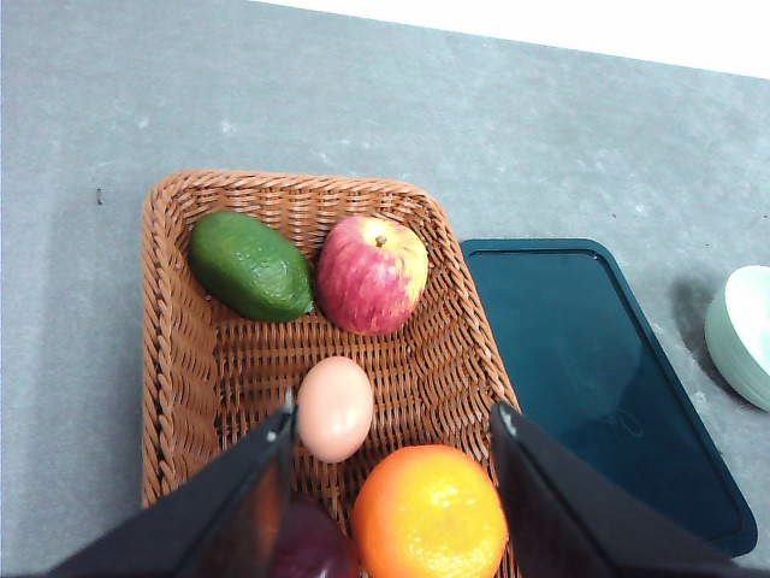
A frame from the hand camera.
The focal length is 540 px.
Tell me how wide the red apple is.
about 6.9 cm
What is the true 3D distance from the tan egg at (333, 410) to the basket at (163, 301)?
about 10.7 cm
